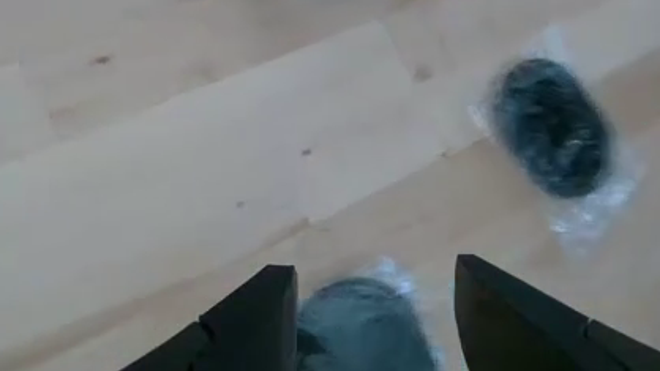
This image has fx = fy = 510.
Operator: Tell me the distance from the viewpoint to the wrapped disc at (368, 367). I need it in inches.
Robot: 10.6
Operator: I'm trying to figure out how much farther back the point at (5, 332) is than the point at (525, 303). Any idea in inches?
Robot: 6.0
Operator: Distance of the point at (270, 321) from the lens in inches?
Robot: 3.0
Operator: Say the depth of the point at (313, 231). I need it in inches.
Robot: 11.1
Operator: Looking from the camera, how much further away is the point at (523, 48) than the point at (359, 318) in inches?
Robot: 2.7
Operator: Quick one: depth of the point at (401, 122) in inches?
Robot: 12.1
